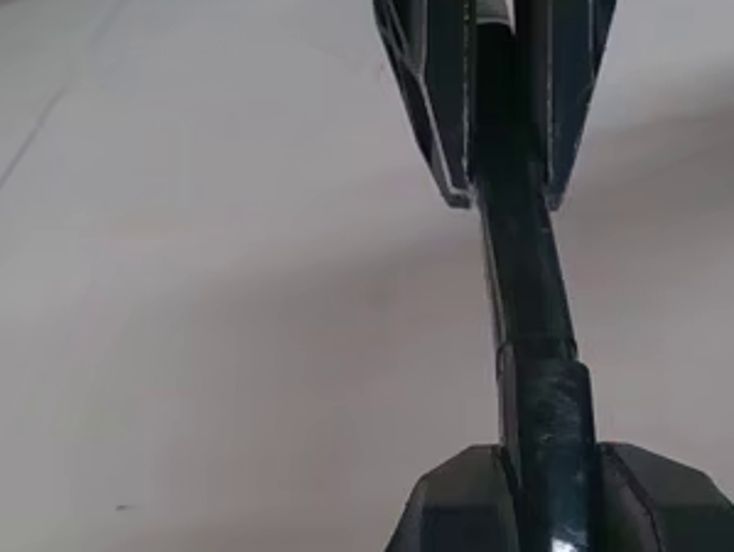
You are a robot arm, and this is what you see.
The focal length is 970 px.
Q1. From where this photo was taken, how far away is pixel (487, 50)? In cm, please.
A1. 14.3 cm

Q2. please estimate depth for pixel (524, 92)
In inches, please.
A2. 5.3 in

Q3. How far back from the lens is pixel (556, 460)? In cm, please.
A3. 9.3 cm

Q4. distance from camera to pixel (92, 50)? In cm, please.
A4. 54.7 cm

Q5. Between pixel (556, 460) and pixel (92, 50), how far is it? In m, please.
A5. 0.501 m

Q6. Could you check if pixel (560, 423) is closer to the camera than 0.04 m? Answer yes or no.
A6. no

